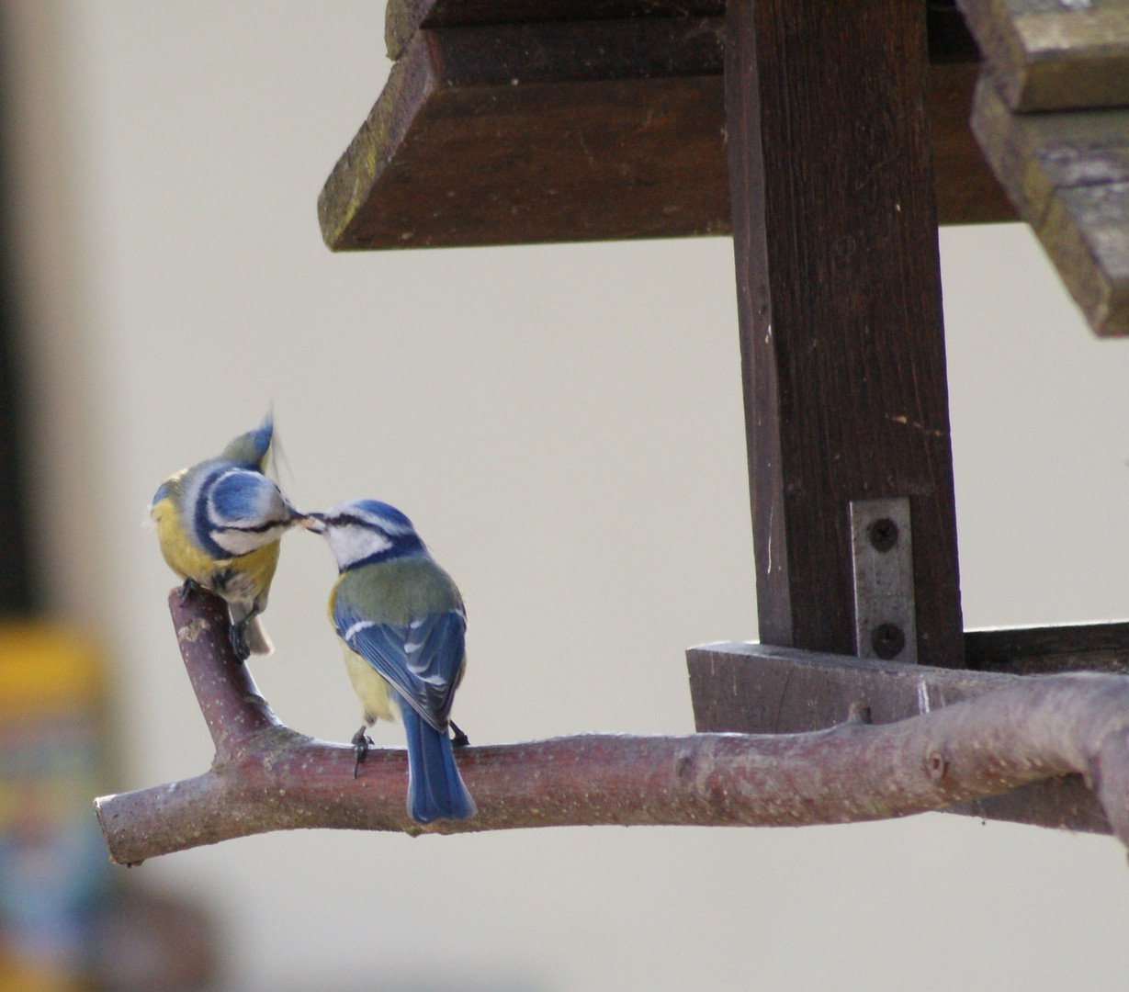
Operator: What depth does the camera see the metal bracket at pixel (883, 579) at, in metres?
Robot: Around 0.783 m.
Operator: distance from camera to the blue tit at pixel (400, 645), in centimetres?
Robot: Around 90.0 cm.
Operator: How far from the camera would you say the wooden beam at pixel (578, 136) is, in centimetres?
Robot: Around 85.7 cm.
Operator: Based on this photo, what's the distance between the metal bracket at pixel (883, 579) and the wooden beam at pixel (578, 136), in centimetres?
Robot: Around 18.5 cm.
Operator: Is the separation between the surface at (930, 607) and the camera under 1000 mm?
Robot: Yep.
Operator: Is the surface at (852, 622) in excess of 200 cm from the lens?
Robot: Nope.
